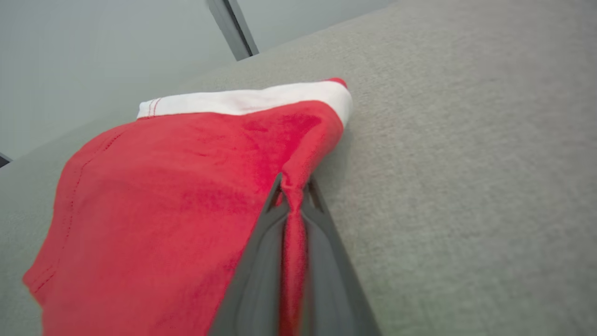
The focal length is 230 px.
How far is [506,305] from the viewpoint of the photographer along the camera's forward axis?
7.9 cm

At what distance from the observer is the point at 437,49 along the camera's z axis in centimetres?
18.3

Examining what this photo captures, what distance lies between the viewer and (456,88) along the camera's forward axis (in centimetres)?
14.9

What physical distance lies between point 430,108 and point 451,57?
0.206 ft

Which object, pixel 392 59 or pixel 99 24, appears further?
pixel 99 24

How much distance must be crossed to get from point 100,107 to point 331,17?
27.78 inches

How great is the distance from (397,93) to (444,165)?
0.068 m

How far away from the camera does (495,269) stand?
3.39 inches

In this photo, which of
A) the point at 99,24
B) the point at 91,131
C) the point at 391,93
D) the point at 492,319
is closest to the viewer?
the point at 492,319

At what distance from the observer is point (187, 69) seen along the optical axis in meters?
0.607

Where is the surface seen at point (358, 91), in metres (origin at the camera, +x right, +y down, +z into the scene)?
(0.047, -0.057, 0.175)

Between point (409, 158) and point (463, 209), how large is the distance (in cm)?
3.7

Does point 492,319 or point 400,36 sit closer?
point 492,319

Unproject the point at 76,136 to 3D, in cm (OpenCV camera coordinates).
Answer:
(-33.1, -4.2, 32.9)

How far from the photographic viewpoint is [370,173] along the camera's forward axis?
127mm

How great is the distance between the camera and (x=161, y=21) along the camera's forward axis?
0.522 meters

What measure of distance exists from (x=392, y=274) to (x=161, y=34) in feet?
2.243

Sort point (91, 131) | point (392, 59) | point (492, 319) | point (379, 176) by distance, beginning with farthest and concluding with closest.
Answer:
point (91, 131) > point (392, 59) > point (379, 176) > point (492, 319)

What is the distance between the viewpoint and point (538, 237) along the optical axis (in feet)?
0.288

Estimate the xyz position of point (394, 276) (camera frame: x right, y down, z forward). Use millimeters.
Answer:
(41, 46, 95)

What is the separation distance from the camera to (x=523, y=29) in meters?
0.171

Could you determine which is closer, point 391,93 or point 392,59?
point 391,93

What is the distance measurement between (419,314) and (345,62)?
0.198 m
